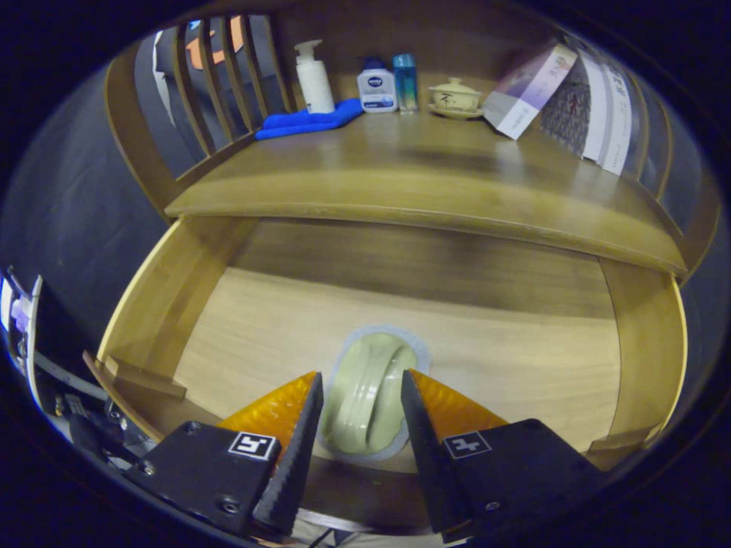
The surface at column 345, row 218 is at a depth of 15 centimeters.
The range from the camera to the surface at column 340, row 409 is 13 centimeters.
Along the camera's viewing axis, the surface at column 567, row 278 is 22 centimeters out.
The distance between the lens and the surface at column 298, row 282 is 26 centimeters.
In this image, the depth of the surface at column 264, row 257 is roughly 29 centimeters.
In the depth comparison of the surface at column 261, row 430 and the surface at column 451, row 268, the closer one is the surface at column 261, row 430.
